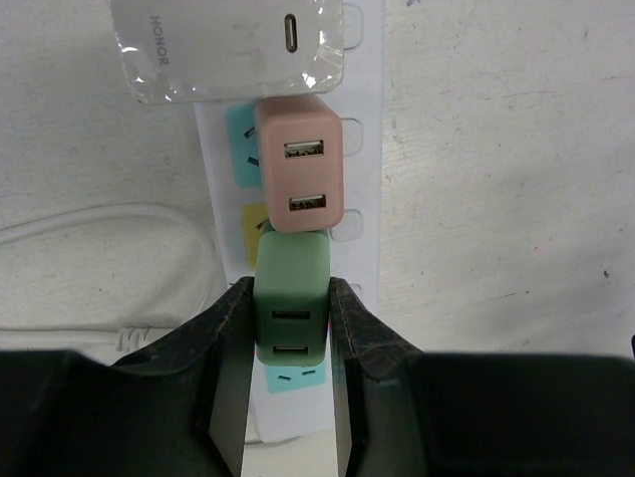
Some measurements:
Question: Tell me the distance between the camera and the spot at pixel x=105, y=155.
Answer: 18.1 centimeters.

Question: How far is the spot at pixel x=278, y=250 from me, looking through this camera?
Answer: 14.0 centimeters.

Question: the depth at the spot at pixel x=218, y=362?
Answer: 7.1 centimeters.

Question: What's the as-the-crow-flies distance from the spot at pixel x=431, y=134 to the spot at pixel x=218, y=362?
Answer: 17.7 centimeters.

